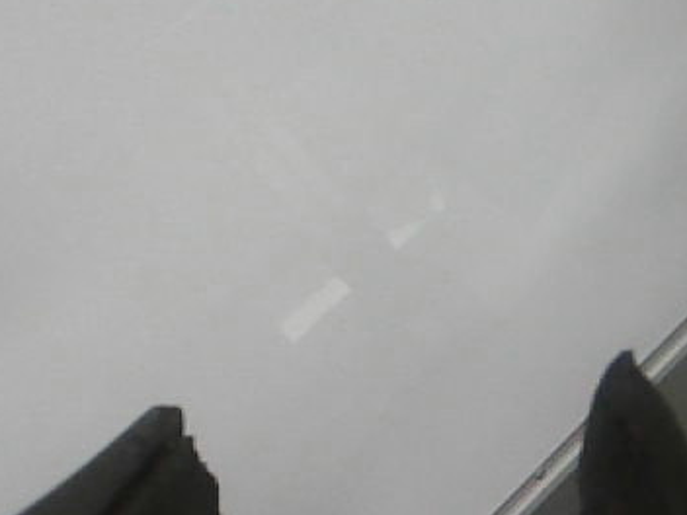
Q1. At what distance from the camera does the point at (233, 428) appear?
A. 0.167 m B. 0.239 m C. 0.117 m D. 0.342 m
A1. D. 0.342 m

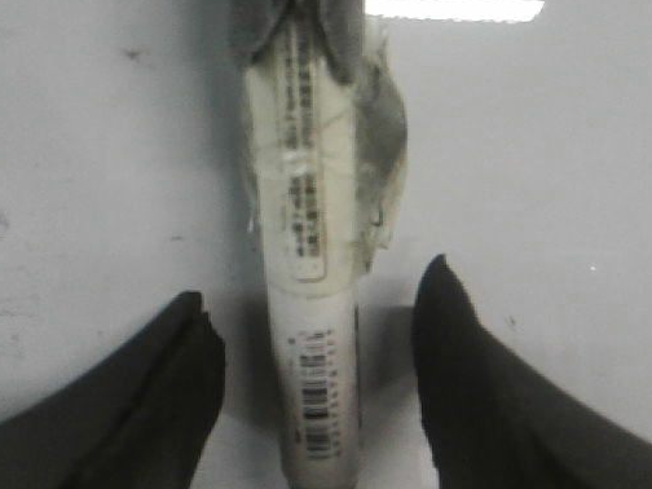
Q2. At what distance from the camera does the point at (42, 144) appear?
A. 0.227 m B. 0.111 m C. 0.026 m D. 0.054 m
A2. B. 0.111 m

